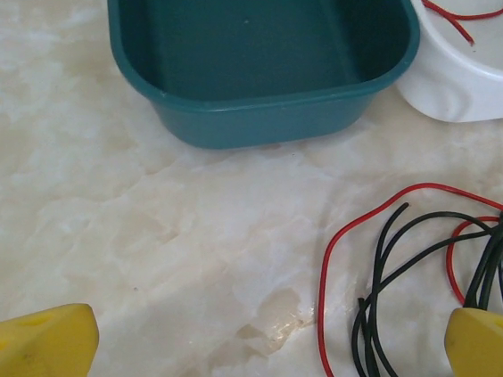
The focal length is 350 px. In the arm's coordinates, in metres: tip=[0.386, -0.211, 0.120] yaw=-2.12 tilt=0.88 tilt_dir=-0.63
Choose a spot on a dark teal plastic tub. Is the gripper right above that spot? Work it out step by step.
Dark teal plastic tub: at (242, 63)
Going straight down, the gripper lands at: (251, 338)
Error right in the picture: about -0.013 m
Error up in the picture: about 0.183 m
Picture right, in the arm's axes = (cos(yaw), sin(yaw)) = (cos(-2.12), sin(-2.12)) = (-0.522, -0.853)
Picture up, in the arm's axes = (-sin(yaw), cos(yaw)) = (0.853, -0.522)
Move = error right * picture right + error up * picture up = -0.013 * (-0.522, -0.853) + 0.183 * (0.853, -0.522) = (0.163, -0.084) m
New position = tip + move = (0.386, -0.211) + (0.163, -0.084) = (0.549, -0.295) m
Distance to move = sqrt(0.163^2 + (-0.084)^2) = 0.183 m
Lined up (within 0.02 m)? 0.183 >= 0.02, so no
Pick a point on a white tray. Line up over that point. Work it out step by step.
White tray: at (456, 81)
Going straight down, the gripper lands at: (251, 338)
Error right in the picture: about 0.110 m
Error up in the picture: about 0.136 m
Picture right, in the arm's axes = (cos(yaw), sin(yaw)) = (cos(-2.12), sin(-2.12)) = (-0.522, -0.853)
Picture up, in the arm's axes = (-sin(yaw), cos(yaw)) = (0.853, -0.522)
Move = error right * picture right + error up * picture up = 0.110 * (-0.522, -0.853) + 0.136 * (0.853, -0.522) = (0.059, -0.165) m
New position = tip + move = (0.386, -0.211) + (0.059, -0.165) = (0.445, -0.376) m
Distance to move = sqrt(0.059^2 + (-0.165)^2) = 0.175 m
Already lined up (within 0.02 m)? 0.175 >= 0.02, so no
